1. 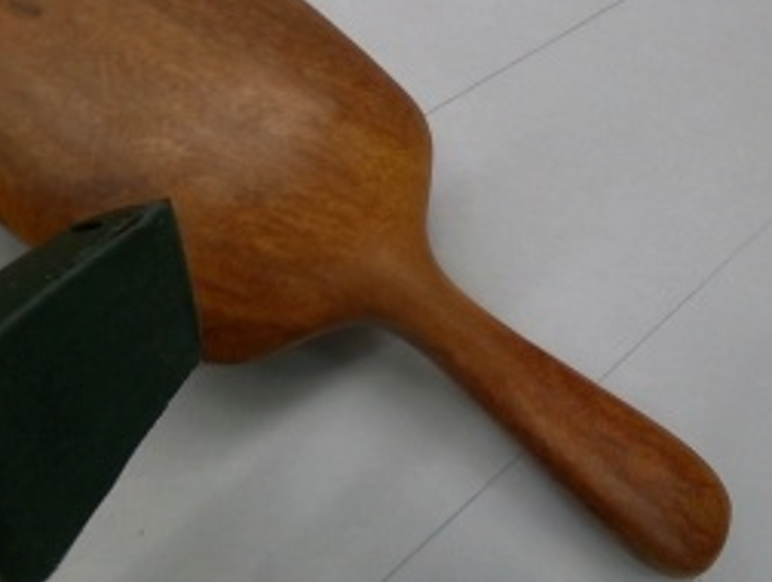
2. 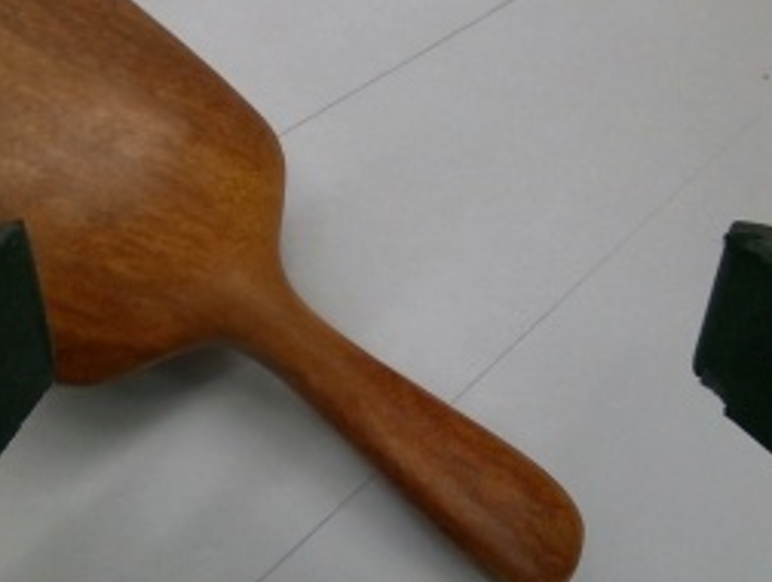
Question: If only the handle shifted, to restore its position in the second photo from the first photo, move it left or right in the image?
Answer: left

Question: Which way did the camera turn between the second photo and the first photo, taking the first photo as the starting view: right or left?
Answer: right

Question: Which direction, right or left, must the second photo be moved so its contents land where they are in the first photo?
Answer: right

